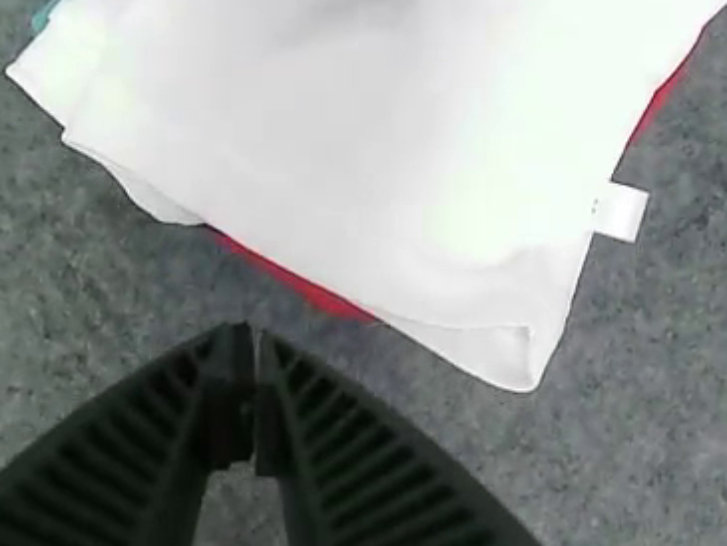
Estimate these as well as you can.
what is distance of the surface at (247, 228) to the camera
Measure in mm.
It's about 219mm away.

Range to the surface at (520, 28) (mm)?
Roughly 228mm from the viewpoint.

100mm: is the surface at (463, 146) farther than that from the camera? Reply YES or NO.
YES

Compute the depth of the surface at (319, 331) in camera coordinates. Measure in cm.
Estimated at 29.4cm.

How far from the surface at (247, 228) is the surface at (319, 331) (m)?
Roughly 0.082m in a straight line.

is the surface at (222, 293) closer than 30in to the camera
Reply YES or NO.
YES

